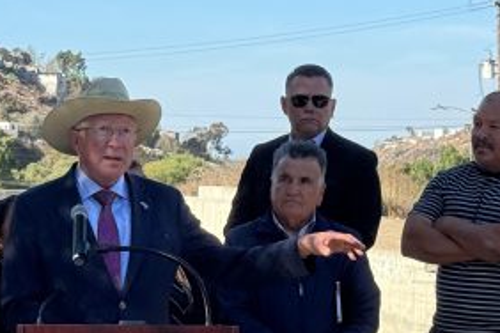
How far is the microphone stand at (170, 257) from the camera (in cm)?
316.6
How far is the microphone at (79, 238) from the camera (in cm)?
309.0
